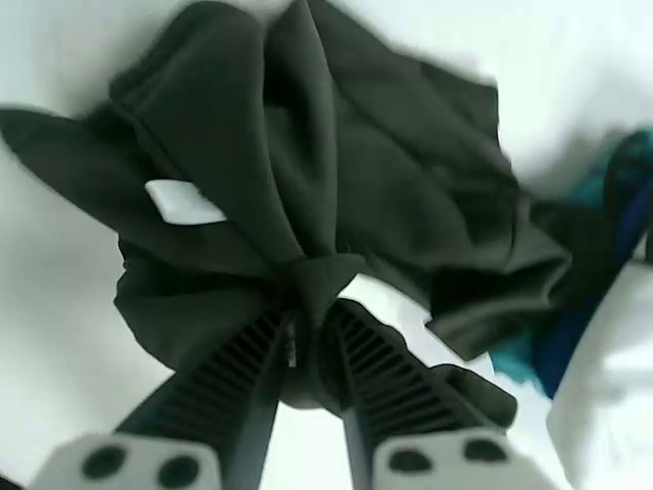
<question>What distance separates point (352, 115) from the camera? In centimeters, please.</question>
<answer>21.1 cm</answer>
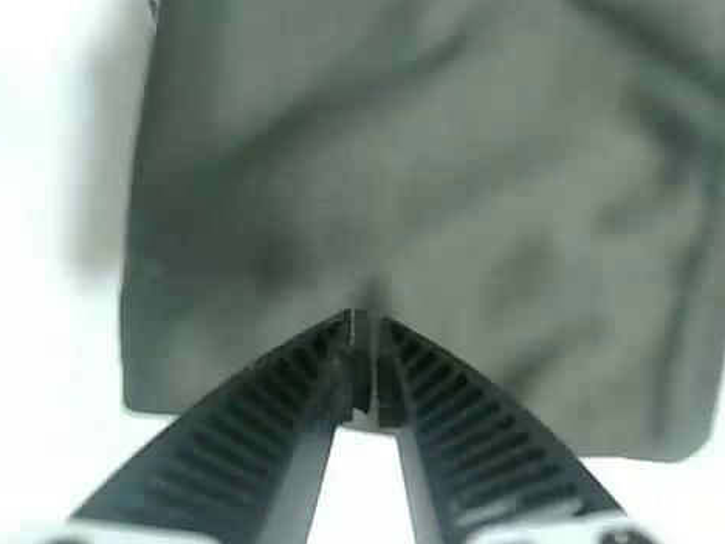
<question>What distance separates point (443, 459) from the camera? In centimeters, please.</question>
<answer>9.5 cm</answer>
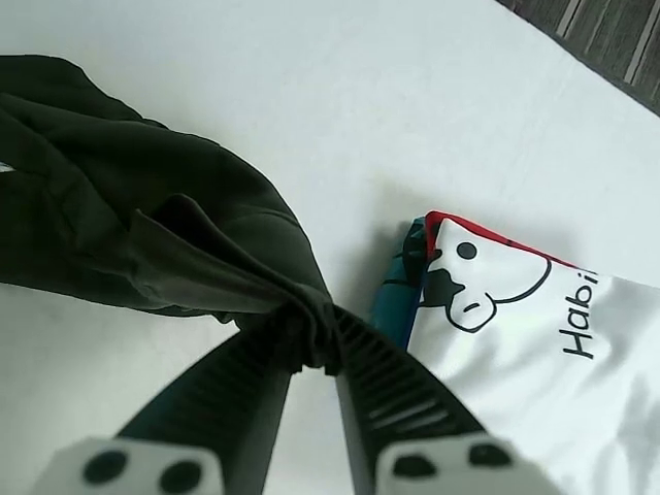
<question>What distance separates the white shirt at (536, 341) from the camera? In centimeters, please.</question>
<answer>25.3 cm</answer>
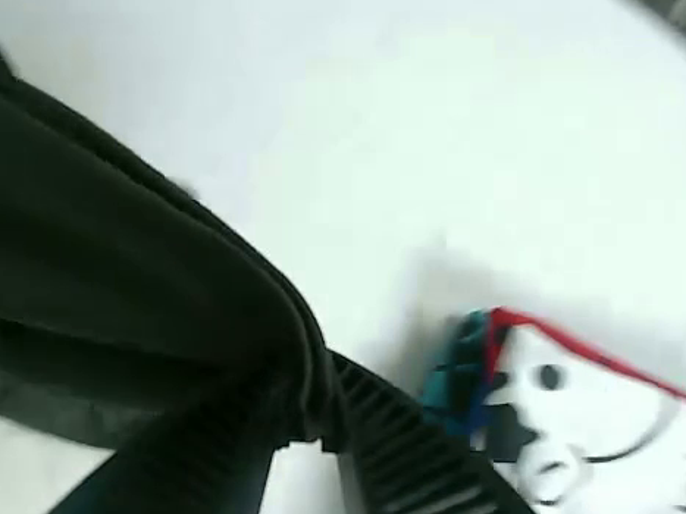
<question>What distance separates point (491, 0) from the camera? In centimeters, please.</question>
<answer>33.6 cm</answer>
